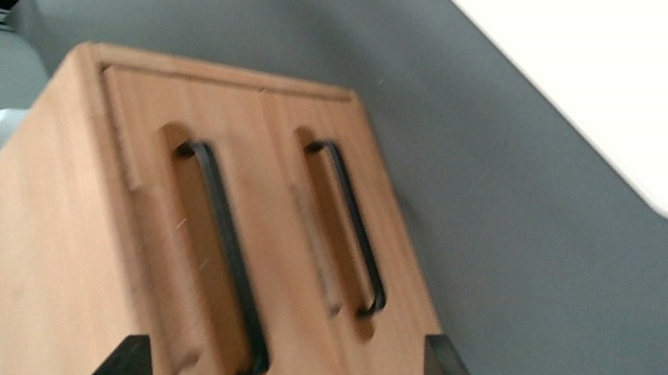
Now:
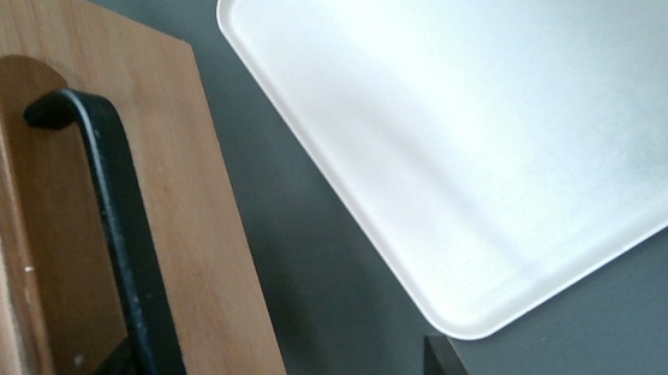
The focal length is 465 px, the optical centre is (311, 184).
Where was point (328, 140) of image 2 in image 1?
[535, 52]
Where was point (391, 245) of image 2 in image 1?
[608, 143]
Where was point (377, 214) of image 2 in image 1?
[592, 115]
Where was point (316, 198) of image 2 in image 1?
[523, 109]
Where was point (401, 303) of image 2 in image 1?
[621, 197]
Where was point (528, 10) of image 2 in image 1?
out of view
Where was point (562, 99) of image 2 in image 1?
out of view
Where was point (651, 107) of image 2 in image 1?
out of view
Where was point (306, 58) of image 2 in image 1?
out of view
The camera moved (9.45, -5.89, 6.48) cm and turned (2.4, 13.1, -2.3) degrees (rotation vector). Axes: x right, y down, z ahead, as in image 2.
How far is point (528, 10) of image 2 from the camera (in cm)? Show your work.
In image 1: out of view, so can't triangulate
Depth by eye: about 32.4 cm
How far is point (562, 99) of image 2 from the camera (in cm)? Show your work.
In image 1: out of view, so can't triangulate
Depth by eye: about 31.5 cm
